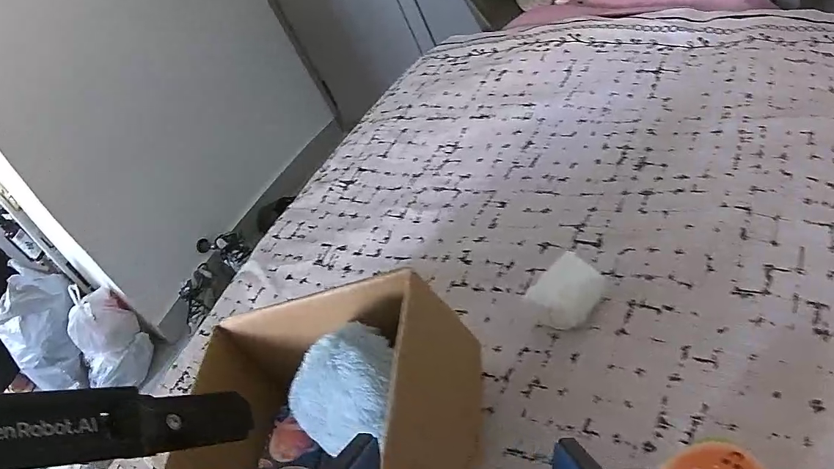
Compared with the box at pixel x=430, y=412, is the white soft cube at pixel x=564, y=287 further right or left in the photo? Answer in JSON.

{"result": "right"}

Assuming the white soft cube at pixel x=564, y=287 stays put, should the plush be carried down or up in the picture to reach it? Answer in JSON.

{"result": "up"}

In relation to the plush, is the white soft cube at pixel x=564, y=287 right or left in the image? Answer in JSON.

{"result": "right"}

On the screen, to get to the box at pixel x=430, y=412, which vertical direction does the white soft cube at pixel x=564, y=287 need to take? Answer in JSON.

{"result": "down"}

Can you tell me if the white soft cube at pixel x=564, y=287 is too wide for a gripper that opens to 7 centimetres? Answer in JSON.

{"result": false}

